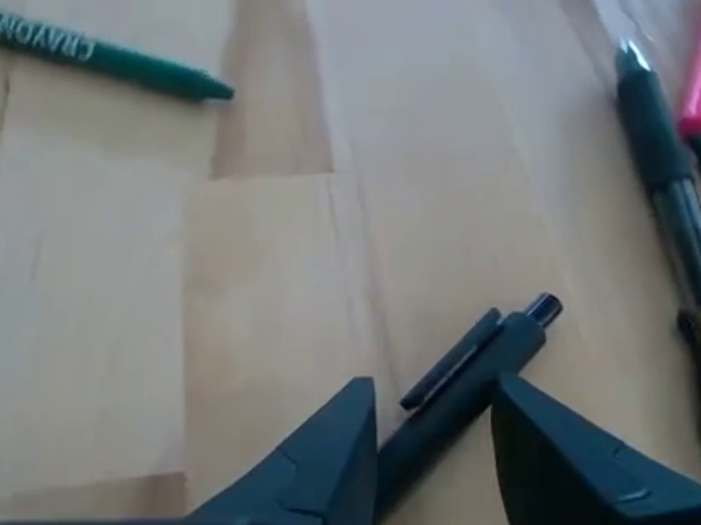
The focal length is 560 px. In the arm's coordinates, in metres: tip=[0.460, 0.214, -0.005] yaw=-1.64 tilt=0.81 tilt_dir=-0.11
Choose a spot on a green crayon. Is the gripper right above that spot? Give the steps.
Green crayon: at (62, 45)
Spot straight below the gripper: (431, 400)
Offset right in the picture ≈ -0.086 m
Offset up in the picture ≈ 0.080 m
Picture right, in the arm's axes = (cos(yaw), sin(yaw)) = (cos(-1.64), sin(-1.64)) = (-0.069, -0.998)
Picture up, in the arm's axes = (-sin(yaw), cos(yaw)) = (0.998, -0.069)
Move = offset right * picture right + offset up * picture up = -0.086 * (-0.069, -0.998) + 0.080 * (0.998, -0.069) = (0.086, 0.080) m
New position = tip + move = (0.460, 0.214) + (0.086, 0.080) = (0.546, 0.294) m
Distance to move = sqrt(0.086^2 + 0.080^2) = 0.117 m
Lined up (within 0.02 m)? 0.117 >= 0.02, so no
